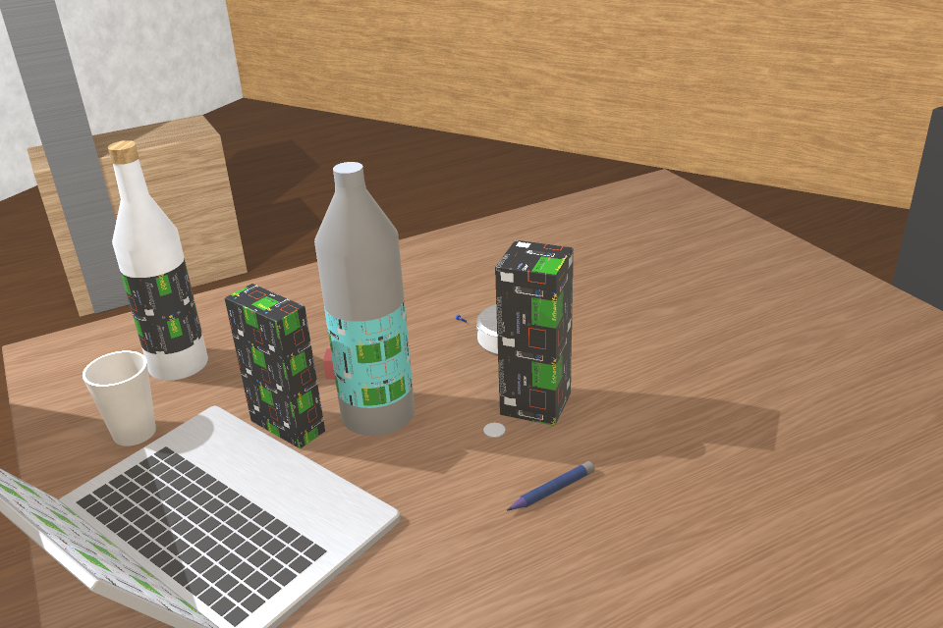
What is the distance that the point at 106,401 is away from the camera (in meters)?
0.990

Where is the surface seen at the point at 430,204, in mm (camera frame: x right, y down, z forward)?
(-158, -426, 3484)

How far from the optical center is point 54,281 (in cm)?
308.0

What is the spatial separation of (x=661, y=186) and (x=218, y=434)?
91.6cm

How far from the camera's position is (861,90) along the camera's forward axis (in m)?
3.160

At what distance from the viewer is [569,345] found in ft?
3.388

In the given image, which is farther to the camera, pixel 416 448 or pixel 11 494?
pixel 416 448

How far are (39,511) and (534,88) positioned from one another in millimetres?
3322

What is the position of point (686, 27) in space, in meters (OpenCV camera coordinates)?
(0.807, -1.077, 3.372)

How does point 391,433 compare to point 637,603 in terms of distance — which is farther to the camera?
point 391,433

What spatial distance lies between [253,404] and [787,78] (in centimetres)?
280.8

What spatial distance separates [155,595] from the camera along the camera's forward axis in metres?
0.731

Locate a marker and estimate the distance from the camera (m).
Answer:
(553,486), 0.929 m

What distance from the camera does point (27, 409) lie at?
3.614 ft

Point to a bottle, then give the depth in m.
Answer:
(364, 308), 0.941 m

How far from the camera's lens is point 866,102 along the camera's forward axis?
317.0 cm

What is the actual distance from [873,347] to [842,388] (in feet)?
0.350

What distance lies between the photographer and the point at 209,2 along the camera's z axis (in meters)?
4.397

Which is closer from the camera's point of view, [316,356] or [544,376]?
[544,376]
